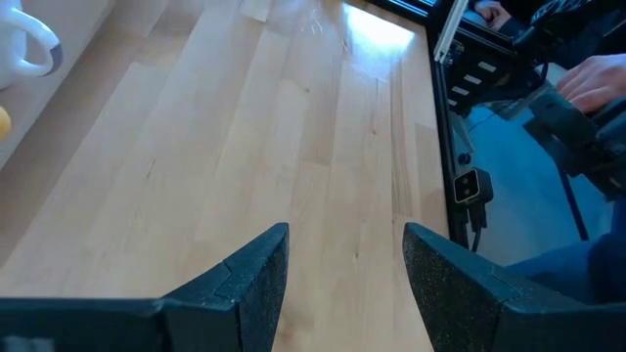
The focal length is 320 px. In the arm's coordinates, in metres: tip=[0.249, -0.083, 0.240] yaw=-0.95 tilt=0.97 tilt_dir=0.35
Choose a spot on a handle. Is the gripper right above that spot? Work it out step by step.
Handle: pixel (26, 68)
Spot straight below the gripper: (233, 328)
Offset right in the picture ~ -0.214 m
Offset up in the picture ~ 0.181 m
Picture right, in the arm's axes = (cos(yaw), sin(yaw)) = (cos(-0.95), sin(-0.95)) = (0.582, -0.813)
Picture up, in the arm's axes = (-sin(yaw), cos(yaw)) = (0.813, 0.582)
Move = offset right * picture right + offset up * picture up = -0.214 * (0.582, -0.813) + 0.181 * (0.813, 0.582) = (0.023, 0.279) m
Target = tip + move = (0.249, -0.083) + (0.023, 0.279) = (0.272, 0.196) m
Length of the move = sqrt(0.023**2 + 0.279**2) = 0.280 m
Lined up (within 0.02 m)? 0.280 >= 0.02, so no
